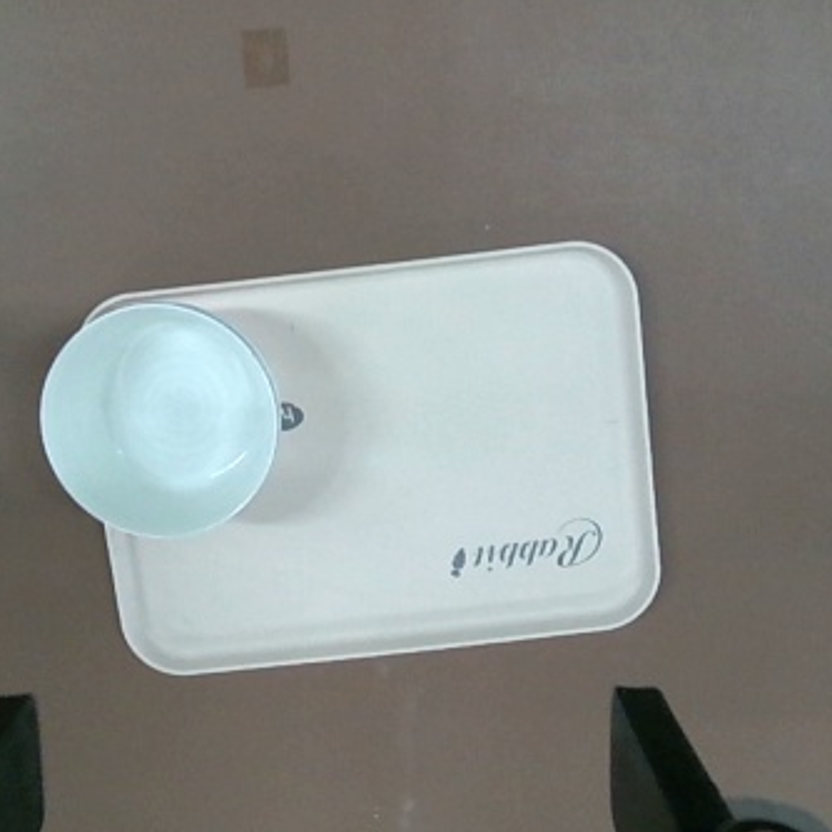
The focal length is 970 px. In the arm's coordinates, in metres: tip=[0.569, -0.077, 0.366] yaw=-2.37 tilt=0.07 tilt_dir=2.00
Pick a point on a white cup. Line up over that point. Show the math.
White cup: pixel (165, 414)
Spot straight below the gripper: (390, 351)
Gap right in the image: about -0.121 m
Gap up in the image: about -0.030 m
Image right, in the arm's axes = (cos(yaw), sin(yaw)) = (cos(-2.37), sin(-2.37)) = (-0.717, -0.697)
Image up, in the arm's axes = (-sin(yaw), cos(yaw)) = (0.697, -0.717)
Move = gap right * image right + gap up * image up = -0.121 * (-0.717, -0.697) + (-0.030) * (0.697, -0.717) = (0.066, 0.106) m
Goal = tip + move = (0.569, -0.077) + (0.066, 0.106) = (0.635, 0.029) m
Length of the move = sqrt(0.066^2 + 0.106^2) = 0.125 m
Lined up before the move (within 0.02 m)? 0.125 >= 0.02, so no
